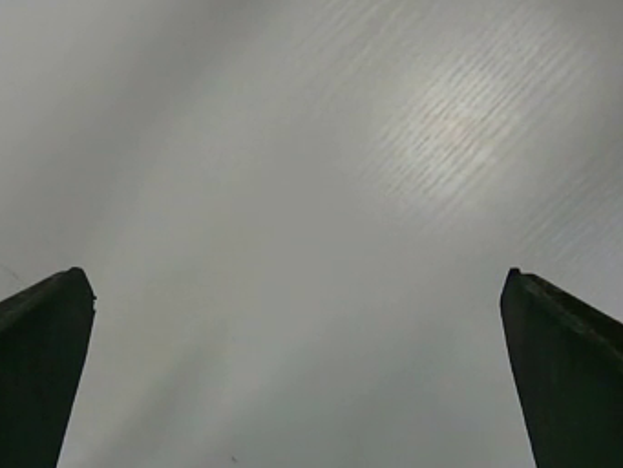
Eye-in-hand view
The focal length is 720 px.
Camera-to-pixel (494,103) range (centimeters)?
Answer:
31.7
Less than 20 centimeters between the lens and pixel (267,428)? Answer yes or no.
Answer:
no
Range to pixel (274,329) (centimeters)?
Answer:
32.4
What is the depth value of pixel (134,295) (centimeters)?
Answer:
33.2
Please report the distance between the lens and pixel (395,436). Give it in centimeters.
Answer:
31.7
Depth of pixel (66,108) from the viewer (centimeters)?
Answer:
34.0
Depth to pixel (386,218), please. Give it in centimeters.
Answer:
32.0
